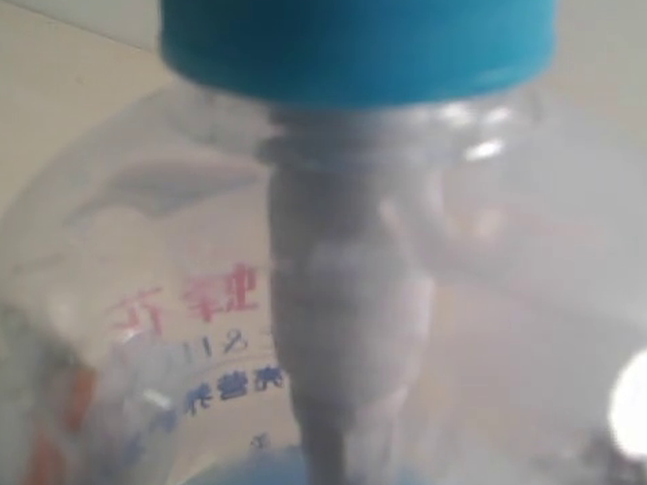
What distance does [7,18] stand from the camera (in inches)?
18.73

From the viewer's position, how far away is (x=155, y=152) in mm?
392

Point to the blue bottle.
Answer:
(108, 338)

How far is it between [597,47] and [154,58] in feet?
1.032

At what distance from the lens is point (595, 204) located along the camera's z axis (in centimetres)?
43.8

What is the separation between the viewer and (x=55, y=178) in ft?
1.157

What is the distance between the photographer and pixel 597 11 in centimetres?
43.9

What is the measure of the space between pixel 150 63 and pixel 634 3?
0.334 meters

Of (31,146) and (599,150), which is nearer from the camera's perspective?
(31,146)

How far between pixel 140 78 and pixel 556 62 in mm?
289

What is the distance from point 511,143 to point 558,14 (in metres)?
0.092

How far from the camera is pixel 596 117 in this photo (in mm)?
481

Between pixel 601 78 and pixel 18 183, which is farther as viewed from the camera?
pixel 601 78

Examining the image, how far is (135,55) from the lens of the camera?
48.7 centimetres

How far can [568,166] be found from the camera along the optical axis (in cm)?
45.5

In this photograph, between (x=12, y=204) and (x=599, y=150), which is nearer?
(x=12, y=204)

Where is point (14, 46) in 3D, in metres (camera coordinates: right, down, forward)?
(-0.205, -0.130, 0.447)

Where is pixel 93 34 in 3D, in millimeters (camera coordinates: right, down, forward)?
(-169, -154, 495)
